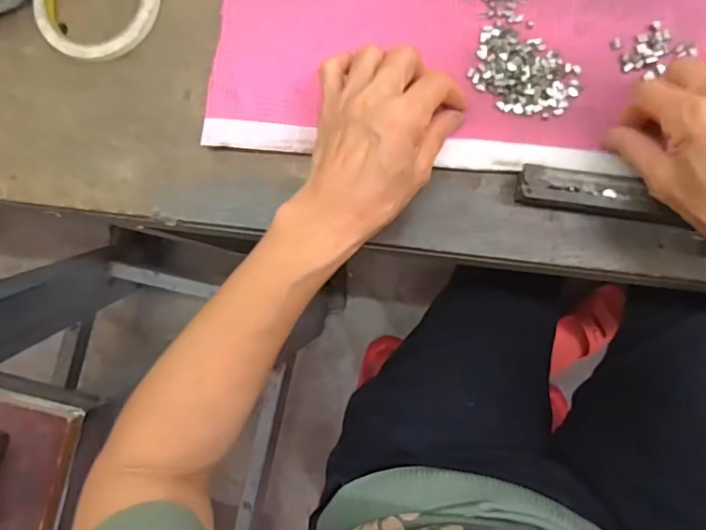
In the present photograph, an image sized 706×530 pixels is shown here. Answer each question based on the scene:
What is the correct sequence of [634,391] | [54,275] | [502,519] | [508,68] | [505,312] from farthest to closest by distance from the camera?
[54,275]
[505,312]
[634,391]
[502,519]
[508,68]

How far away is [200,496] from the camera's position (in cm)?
35.0

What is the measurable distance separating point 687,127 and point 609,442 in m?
0.34

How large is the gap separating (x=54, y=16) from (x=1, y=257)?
3.194 feet

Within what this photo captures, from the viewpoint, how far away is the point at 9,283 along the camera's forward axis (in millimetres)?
781

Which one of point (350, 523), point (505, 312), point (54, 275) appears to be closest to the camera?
point (350, 523)

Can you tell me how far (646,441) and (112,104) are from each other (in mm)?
541

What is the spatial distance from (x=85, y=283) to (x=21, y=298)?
143 millimetres

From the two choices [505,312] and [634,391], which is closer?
[634,391]

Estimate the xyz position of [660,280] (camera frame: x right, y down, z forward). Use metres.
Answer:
(0.208, 0.010, 0.364)

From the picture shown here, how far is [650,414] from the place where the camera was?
0.50m

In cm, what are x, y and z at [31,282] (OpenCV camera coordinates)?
(-47.8, 2.6, 80.6)

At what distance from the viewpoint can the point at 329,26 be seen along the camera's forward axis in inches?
15.39

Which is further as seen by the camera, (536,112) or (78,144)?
(78,144)

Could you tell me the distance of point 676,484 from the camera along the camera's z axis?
0.48 meters

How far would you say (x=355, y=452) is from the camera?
55.3 centimetres

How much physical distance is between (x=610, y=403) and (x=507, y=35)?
364mm

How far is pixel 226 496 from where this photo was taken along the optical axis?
1.05 metres

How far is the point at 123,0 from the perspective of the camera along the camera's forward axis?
1.368 ft

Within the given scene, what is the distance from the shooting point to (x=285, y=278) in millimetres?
321

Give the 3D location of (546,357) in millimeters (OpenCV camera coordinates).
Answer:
(217, 103, 606)

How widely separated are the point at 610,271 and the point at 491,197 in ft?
0.31
